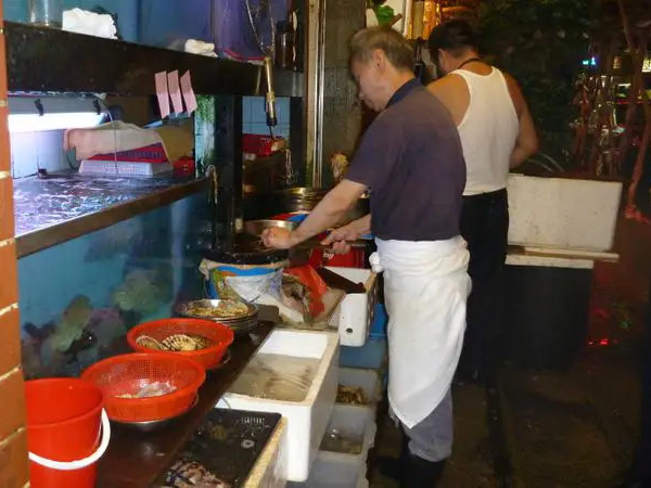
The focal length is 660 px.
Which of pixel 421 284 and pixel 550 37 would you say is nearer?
pixel 421 284

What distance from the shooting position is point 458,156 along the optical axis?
2.90m

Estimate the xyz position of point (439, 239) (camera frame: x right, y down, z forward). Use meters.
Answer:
(0.50, -0.02, 2.88)

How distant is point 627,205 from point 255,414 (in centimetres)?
798

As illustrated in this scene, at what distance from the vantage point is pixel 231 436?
2027 mm

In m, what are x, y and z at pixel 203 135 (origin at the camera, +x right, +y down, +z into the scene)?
(-0.58, -0.52, 3.15)

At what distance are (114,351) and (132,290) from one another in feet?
1.23

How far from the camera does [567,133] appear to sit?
560cm

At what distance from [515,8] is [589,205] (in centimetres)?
189

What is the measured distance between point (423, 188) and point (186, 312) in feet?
3.64

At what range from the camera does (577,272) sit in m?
4.44

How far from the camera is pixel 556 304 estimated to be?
4525mm

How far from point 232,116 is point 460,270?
1.29m

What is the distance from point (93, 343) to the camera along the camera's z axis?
243 cm

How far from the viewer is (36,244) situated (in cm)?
172

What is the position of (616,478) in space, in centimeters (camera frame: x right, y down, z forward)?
(144, 116, 327)

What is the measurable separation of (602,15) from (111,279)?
23.8 ft

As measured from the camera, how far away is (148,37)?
8.67 ft

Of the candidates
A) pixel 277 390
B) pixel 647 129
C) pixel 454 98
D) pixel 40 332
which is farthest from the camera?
pixel 647 129

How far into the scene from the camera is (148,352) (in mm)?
2081

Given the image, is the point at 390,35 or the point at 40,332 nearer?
the point at 40,332

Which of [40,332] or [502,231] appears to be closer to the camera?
[40,332]

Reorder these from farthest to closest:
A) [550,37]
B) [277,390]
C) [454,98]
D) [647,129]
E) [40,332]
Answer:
[647,129], [550,37], [454,98], [277,390], [40,332]
